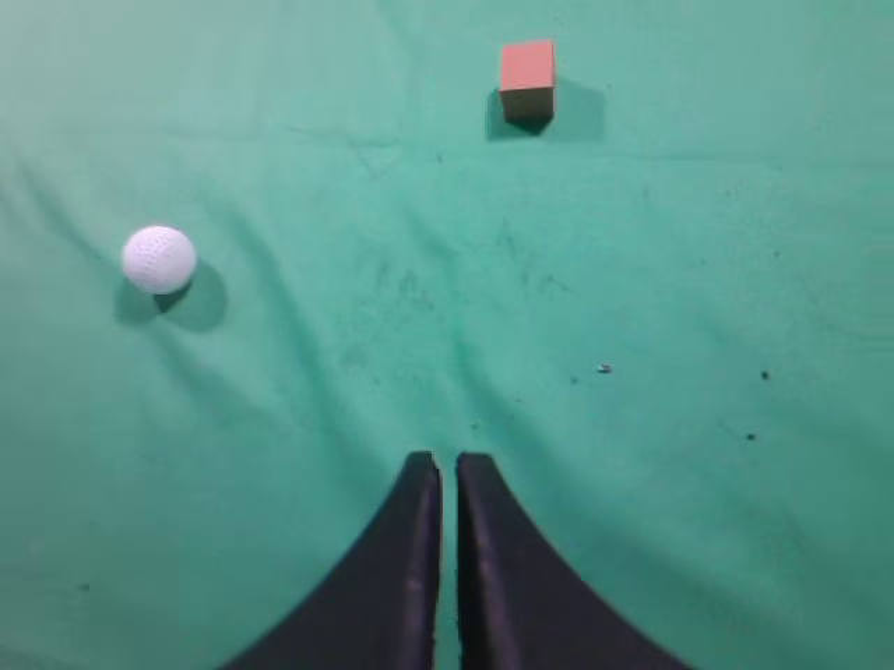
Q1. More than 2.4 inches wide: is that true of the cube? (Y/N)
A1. N

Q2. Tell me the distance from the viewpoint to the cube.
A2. ~15.5 inches

